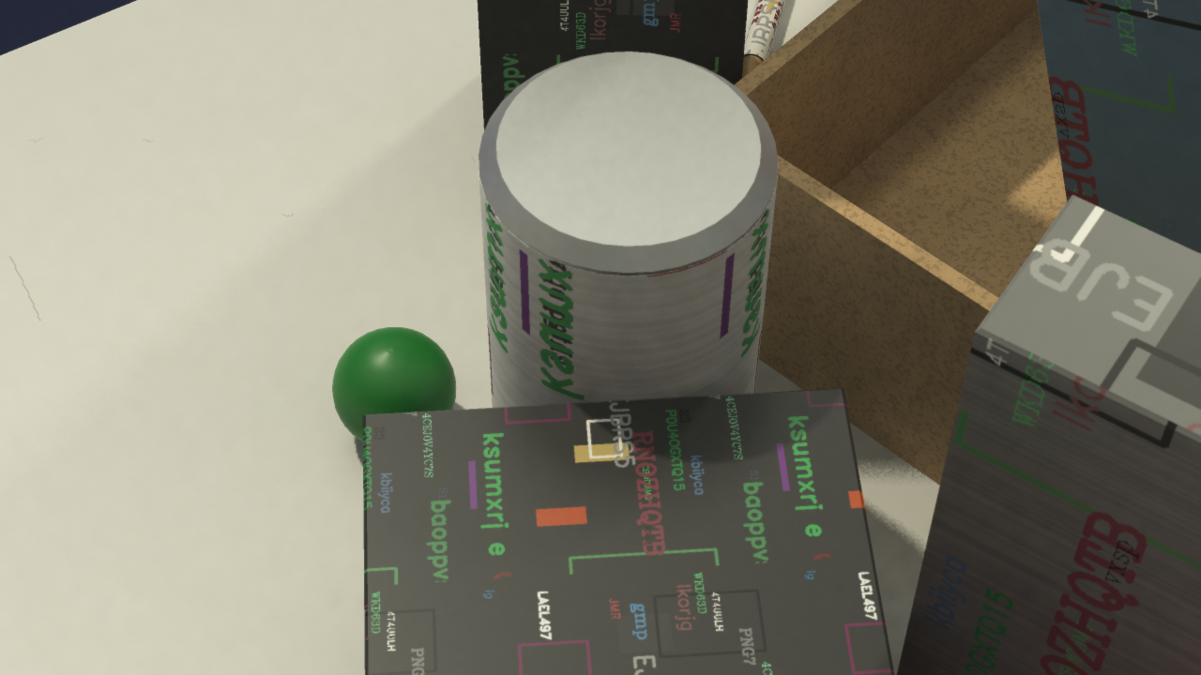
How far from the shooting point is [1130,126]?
0.515 m

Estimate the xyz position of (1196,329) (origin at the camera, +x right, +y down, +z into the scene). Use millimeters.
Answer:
(107, -1, 393)

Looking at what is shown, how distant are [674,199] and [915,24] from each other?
17.0 cm

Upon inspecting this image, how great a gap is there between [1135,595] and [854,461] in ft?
0.273

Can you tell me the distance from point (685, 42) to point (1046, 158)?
0.448 ft

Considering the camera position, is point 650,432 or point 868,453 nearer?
point 650,432

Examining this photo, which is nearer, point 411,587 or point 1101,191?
point 411,587

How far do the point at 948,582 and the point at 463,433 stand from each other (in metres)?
0.112

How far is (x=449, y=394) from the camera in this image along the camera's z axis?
56.3 centimetres

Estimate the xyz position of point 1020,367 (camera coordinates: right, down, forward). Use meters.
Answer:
(0.075, 0.005, 0.393)

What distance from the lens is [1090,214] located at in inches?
16.12

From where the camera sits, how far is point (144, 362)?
59.4 cm

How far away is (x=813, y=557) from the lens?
1.540 feet

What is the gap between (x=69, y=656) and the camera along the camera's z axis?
1.764 feet

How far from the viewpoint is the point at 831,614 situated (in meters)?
0.461

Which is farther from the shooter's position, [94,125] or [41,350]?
[94,125]

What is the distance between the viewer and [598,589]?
464mm
